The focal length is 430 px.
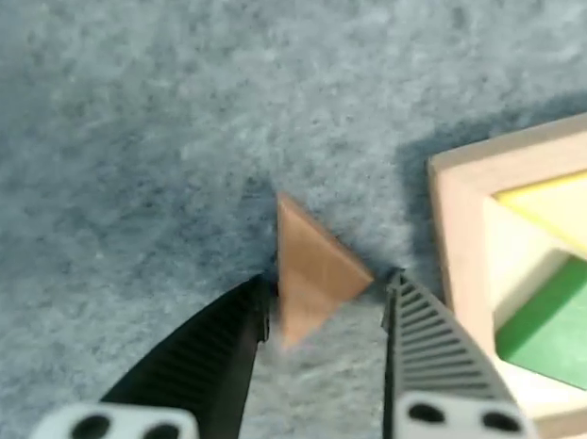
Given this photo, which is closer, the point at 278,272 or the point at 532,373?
the point at 278,272

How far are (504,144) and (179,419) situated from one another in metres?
0.09

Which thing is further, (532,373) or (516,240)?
(532,373)

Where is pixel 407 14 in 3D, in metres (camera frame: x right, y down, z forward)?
(0.023, -0.042, 0.087)

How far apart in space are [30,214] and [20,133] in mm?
22

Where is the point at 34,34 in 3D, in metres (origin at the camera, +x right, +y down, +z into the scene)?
(-0.054, -0.038, 0.088)

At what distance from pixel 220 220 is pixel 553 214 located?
0.08 meters

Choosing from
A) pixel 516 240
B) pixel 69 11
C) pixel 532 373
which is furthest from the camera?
pixel 532 373

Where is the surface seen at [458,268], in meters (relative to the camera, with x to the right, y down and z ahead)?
(0.042, 0.012, 0.108)

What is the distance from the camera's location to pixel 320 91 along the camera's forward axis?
0.09 meters

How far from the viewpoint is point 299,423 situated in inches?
6.03

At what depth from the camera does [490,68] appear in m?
0.09

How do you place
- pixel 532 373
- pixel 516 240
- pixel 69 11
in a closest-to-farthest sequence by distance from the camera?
pixel 69 11, pixel 516 240, pixel 532 373

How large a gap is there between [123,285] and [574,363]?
0.426ft

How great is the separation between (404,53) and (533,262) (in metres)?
0.07

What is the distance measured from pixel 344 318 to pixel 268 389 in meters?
0.04

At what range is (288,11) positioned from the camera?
8.7cm

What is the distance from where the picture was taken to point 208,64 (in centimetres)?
9.1

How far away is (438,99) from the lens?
95mm

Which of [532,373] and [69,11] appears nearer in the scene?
[69,11]

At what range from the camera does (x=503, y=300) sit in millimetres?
120

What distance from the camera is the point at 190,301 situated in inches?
4.84

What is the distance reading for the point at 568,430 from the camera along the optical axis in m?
0.15
